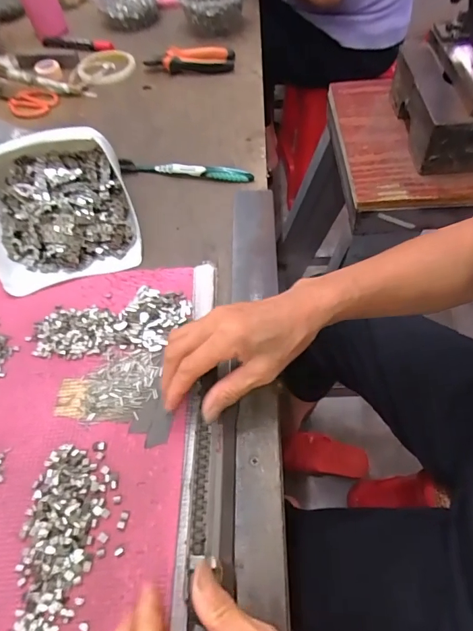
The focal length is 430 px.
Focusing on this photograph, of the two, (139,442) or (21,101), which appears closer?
(139,442)

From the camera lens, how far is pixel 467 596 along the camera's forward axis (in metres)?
0.433

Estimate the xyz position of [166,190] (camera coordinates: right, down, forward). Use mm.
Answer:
(-90, -163, 548)

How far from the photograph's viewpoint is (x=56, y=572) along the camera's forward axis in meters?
0.318

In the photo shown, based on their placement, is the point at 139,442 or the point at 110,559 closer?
the point at 110,559

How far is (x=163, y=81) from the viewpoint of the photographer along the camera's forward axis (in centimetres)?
68.4

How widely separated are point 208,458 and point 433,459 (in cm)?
31.6

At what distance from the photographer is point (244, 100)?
2.160ft

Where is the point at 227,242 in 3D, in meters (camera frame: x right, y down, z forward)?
(-0.010, -0.085, 0.481)

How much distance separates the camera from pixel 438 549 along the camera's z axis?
1.540ft

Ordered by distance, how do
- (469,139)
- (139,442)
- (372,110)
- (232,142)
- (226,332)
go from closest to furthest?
(226,332)
(139,442)
(469,139)
(232,142)
(372,110)

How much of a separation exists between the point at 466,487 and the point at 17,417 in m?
0.471

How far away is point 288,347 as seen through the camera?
0.331m

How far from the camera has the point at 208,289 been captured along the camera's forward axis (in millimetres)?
442

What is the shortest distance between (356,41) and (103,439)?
43.08 inches

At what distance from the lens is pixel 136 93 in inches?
26.47

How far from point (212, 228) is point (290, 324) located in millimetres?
212

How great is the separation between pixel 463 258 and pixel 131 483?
0.341 m

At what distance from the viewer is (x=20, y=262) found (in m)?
0.480

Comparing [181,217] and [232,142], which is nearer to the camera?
[181,217]

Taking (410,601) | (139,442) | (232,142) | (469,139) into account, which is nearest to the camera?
(139,442)

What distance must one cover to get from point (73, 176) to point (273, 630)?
1.499 feet

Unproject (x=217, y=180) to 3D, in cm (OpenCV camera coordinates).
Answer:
(-2.5, -17.7, 54.7)
